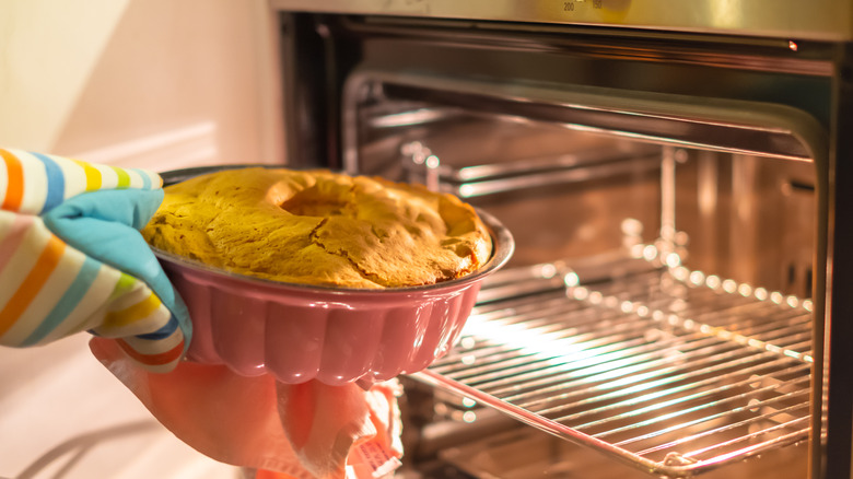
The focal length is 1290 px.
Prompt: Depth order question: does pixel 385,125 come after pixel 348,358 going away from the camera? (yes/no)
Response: Yes.

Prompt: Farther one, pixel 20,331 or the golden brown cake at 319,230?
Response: The golden brown cake at 319,230.

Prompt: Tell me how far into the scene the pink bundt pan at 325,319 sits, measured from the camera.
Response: 862 mm.

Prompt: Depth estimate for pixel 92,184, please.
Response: 816 mm.

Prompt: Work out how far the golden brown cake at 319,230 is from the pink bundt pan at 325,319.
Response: 73 mm.

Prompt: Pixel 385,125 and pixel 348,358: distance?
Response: 465 mm.

